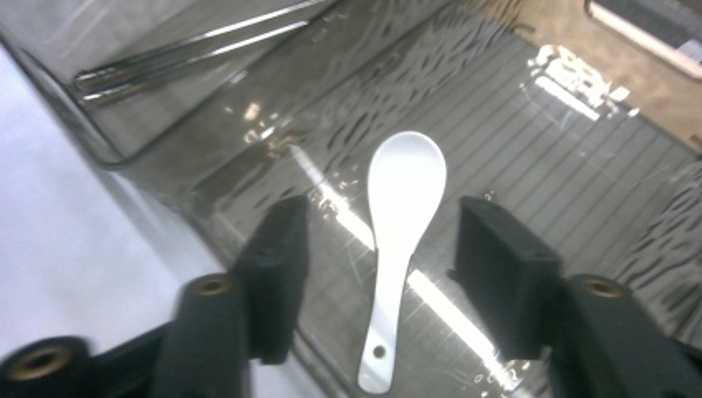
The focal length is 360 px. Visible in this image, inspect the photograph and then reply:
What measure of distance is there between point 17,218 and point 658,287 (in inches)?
13.25

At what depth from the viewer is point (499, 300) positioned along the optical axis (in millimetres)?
78

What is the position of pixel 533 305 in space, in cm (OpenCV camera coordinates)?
(3.6, 2.1, 7.0)

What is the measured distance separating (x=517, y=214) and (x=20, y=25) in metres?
0.311

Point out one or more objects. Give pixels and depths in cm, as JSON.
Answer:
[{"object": "white spoon", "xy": [401, 241], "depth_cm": 19.1}]

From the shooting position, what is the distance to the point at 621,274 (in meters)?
0.185

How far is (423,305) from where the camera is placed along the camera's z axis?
192 mm

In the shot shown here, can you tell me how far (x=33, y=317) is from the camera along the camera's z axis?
0.638 ft

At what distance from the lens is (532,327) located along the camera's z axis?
0.072 m

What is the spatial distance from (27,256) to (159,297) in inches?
3.35

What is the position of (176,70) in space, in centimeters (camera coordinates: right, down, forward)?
(-12.3, -9.1, 25.3)

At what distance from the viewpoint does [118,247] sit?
20.8cm

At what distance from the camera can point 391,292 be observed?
0.592 feet

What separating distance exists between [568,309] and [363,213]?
0.502ft

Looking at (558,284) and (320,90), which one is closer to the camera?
(558,284)

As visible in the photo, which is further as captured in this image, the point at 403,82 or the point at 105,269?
the point at 403,82

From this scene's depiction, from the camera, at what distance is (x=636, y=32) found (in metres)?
0.218
